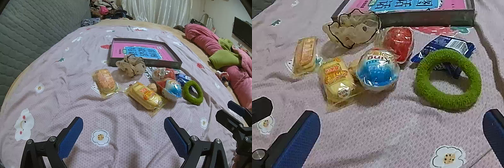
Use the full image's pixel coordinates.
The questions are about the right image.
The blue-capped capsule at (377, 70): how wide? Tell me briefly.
Somewhere near 0.053 m.
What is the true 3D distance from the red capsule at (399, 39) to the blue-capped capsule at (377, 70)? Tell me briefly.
roughly 0.070 m
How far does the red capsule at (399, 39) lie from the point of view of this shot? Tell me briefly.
It's 0.275 m away.
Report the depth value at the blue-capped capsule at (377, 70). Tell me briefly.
Looks like 0.223 m.
